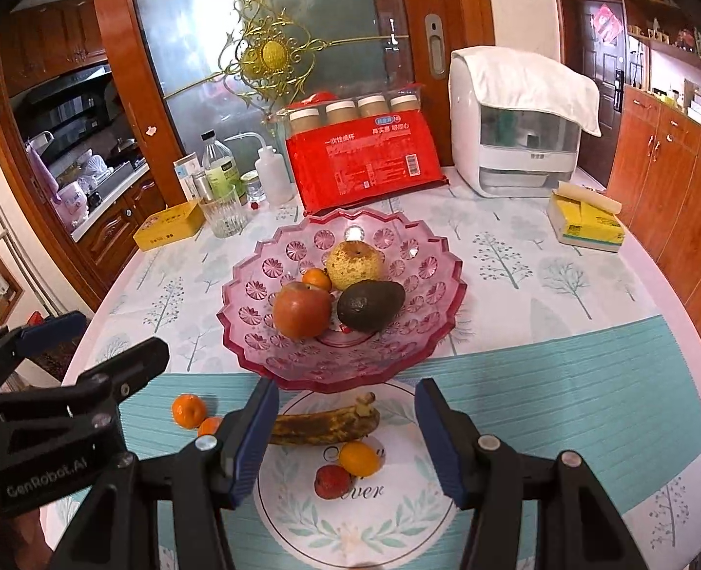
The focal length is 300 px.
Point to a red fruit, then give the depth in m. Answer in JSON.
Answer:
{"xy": [332, 480], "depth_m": 0.209}

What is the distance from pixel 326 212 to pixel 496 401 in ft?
1.446

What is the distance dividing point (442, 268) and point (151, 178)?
1.933m

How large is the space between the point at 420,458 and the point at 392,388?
0.081 m

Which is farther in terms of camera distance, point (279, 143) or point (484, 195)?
point (279, 143)

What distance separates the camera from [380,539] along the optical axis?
18.6 cm

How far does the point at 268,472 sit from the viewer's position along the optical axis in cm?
24.3

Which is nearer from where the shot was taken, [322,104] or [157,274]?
[322,104]

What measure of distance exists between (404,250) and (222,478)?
1.163 ft

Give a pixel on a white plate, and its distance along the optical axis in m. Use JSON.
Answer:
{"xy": [360, 532], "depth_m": 0.193}

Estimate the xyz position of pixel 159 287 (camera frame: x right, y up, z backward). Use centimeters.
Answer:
(-36.7, 0.1, -49.0)

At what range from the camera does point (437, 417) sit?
8.7cm

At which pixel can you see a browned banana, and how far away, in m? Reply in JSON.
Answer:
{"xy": [326, 424], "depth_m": 0.238}

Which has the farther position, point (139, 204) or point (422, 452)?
point (139, 204)

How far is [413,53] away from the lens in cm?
49.7

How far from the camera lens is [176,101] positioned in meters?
0.552

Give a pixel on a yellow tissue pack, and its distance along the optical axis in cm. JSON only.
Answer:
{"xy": [587, 222], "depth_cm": 37.1}

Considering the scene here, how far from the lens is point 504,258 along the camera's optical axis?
0.406 metres

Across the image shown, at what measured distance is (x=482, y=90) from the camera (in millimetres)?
362

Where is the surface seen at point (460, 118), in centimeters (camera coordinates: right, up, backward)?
(20.9, 31.9, -47.7)

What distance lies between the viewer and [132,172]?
138.0cm
